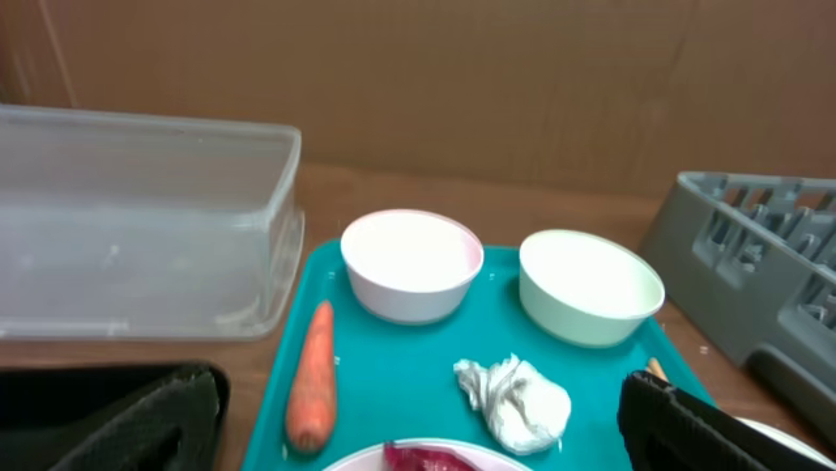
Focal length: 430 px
Left/right direction to push the carrot to the plate @ (x=474, y=450): right.
With respect to the teal tray @ (x=401, y=399), the fingertips show up on the right side of the frame.
Gripper direction (vertical, image) to get away from the plate @ (x=474, y=450): up.
